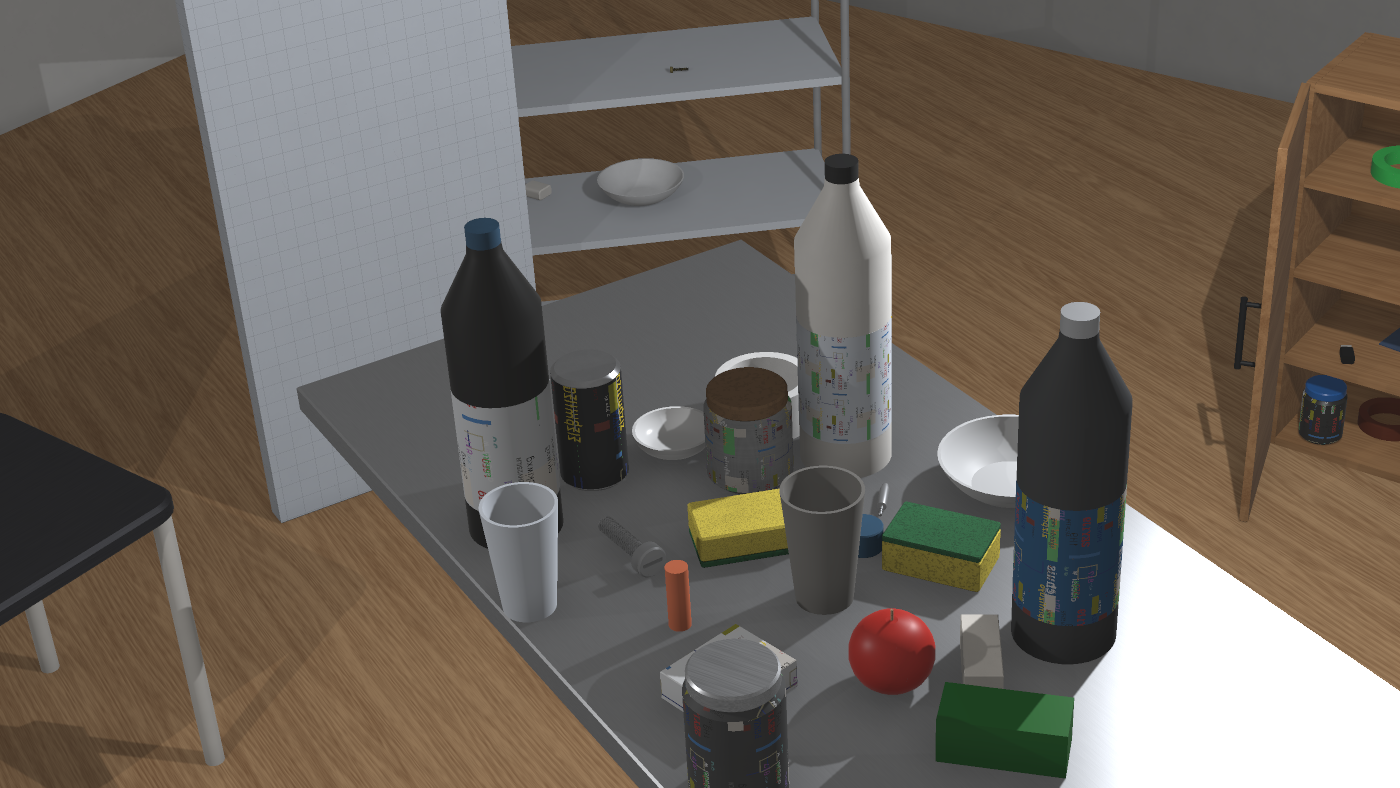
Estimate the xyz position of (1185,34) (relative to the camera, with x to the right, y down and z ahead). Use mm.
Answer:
(1133, -839, 4895)

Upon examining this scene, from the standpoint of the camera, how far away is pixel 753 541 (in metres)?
1.87

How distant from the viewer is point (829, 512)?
68.65 inches

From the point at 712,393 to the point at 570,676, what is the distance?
12.81 inches

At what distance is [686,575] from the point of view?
69.90 inches

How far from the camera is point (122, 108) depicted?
511.2 cm

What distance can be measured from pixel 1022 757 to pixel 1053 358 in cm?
30.9

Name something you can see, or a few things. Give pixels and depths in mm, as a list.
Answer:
- block [1004, 729]: 1611 mm
- jar [748, 430]: 1928 mm

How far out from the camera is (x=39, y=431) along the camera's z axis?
297.6 cm

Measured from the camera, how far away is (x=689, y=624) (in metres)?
1.80

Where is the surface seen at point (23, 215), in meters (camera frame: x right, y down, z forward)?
(-1.493, -0.394, 4.630)

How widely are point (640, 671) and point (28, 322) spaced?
2.80 metres

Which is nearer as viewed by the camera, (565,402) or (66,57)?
(565,402)

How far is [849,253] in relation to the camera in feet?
6.12

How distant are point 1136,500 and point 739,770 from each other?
2.06 m

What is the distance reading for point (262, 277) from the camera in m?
3.33

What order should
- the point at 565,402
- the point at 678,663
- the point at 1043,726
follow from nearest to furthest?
the point at 1043,726 → the point at 678,663 → the point at 565,402

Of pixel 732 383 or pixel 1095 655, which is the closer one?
pixel 1095 655
